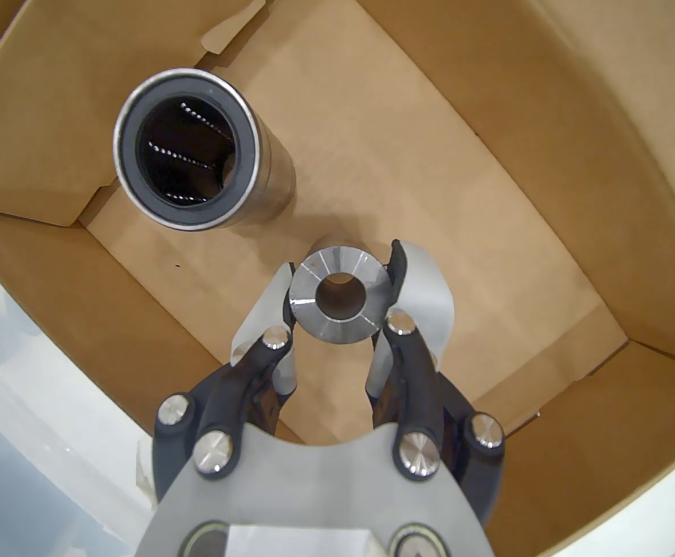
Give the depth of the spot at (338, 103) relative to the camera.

~138 mm

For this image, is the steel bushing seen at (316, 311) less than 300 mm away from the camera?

yes

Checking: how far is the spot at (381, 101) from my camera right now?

~137 mm

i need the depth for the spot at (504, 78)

~100 mm

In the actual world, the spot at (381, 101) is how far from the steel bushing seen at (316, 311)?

~114 mm

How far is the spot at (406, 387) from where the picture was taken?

~73 mm

